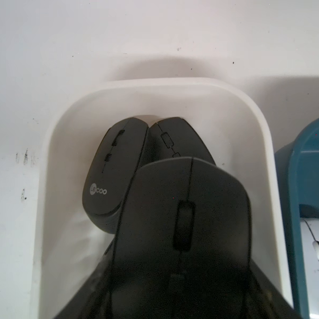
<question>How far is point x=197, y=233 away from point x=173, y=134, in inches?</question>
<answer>4.4 inches</answer>
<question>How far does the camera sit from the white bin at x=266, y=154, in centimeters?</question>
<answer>11.8 centimeters or so.</answer>
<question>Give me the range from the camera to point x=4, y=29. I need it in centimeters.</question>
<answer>23.6 centimeters from the camera.</answer>
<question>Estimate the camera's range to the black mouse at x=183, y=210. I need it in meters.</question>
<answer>0.070 meters.</answer>
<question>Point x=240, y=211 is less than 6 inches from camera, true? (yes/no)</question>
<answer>yes</answer>
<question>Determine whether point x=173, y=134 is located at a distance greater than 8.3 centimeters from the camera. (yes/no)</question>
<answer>yes</answer>
